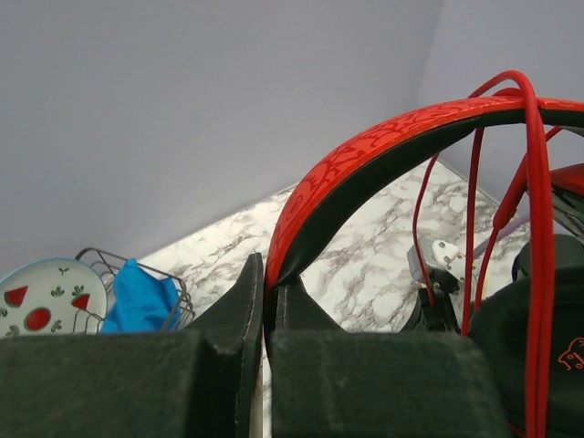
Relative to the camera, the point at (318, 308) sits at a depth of 9 centimetres.
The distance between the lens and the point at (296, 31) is 63 centimetres.
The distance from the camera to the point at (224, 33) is 56 centimetres.
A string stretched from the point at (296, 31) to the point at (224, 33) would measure 14 centimetres.
